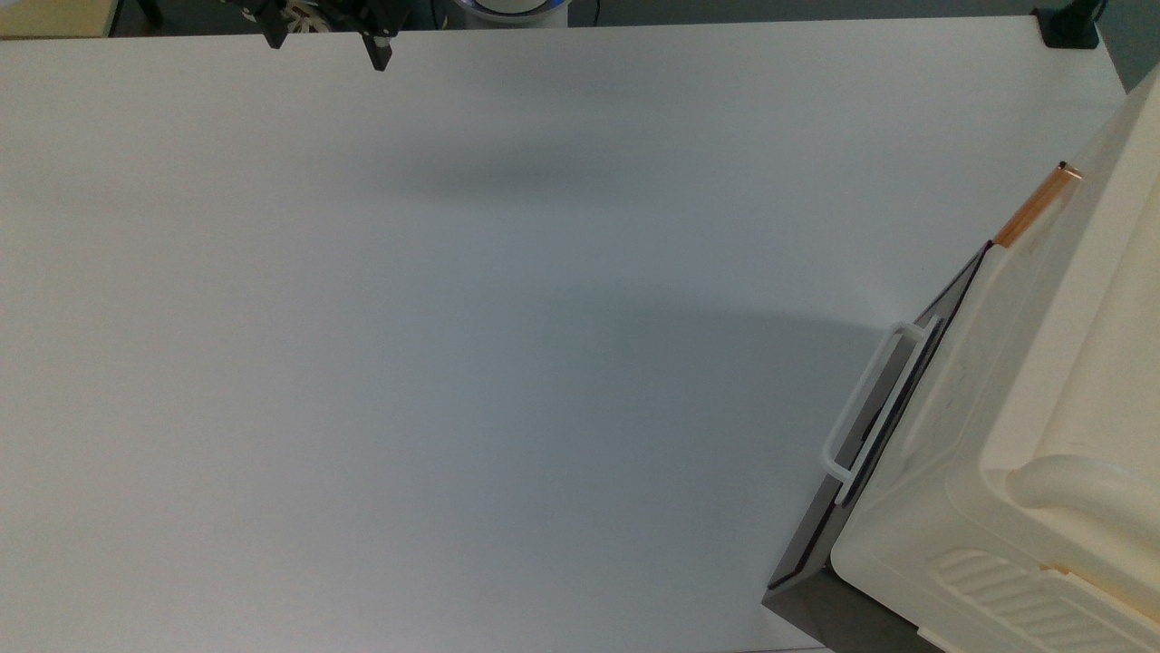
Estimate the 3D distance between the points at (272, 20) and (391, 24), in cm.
12.2
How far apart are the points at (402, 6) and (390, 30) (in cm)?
2.2
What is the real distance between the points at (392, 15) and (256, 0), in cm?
10.4
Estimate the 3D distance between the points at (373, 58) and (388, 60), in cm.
1.1
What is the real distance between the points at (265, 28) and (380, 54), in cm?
9.6
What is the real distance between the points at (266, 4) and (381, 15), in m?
0.117
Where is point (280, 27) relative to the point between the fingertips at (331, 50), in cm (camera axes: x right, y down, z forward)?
-4.1, -1.8, -0.2
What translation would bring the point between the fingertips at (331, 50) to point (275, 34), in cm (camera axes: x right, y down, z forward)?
-4.3, -1.0, -0.6
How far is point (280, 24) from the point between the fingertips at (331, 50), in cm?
4.5
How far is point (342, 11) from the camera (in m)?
0.586
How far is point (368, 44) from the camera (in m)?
0.620
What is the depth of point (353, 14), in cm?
59.2
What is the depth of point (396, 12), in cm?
60.0
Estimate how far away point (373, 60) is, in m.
0.634
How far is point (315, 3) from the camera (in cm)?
59.5
